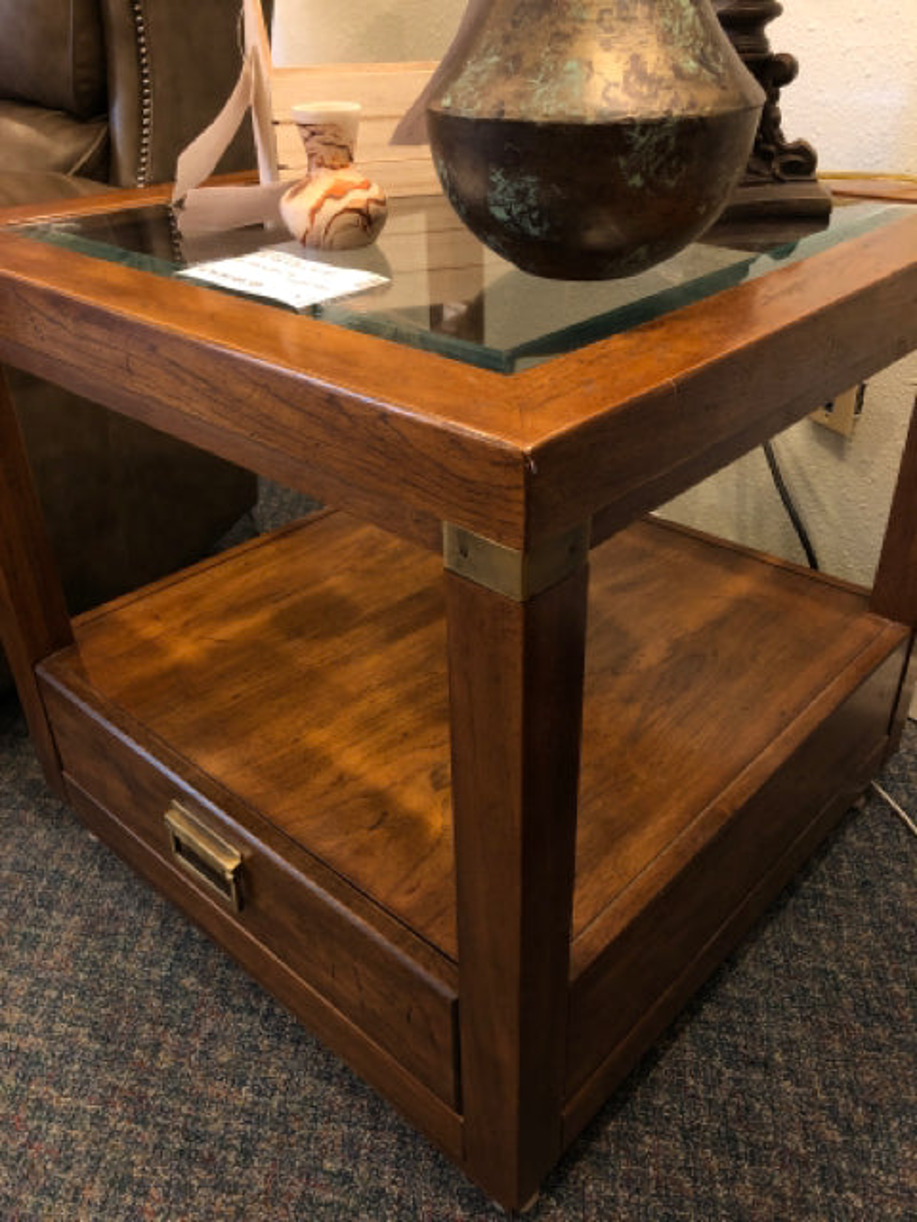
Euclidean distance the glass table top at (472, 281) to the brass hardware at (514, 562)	29.3 cm
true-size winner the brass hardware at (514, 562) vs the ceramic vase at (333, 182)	the ceramic vase
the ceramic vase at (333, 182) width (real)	7.2 cm
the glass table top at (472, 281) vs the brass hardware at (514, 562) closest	the brass hardware
